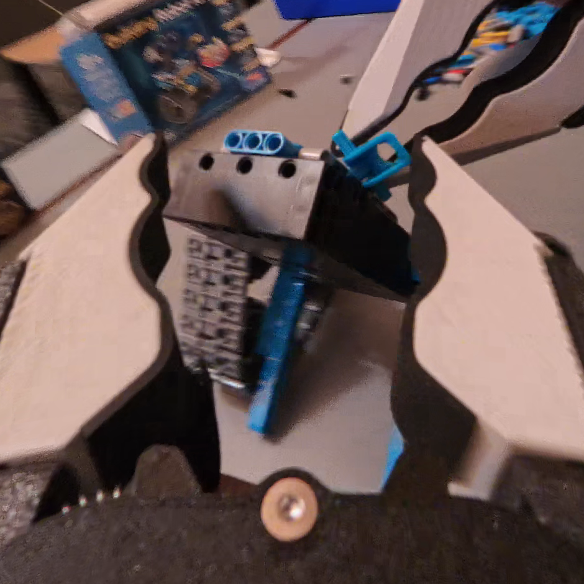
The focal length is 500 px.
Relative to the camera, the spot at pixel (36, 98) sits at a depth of 176.3 centimeters.
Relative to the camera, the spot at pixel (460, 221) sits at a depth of 9.8 centimeters.
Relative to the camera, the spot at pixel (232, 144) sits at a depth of 15.1 centimeters.
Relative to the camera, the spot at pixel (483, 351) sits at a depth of 7.6 centimeters.
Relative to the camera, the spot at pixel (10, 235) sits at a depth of 45.4 centimeters.
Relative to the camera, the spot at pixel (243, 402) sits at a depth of 26.7 centimeters.
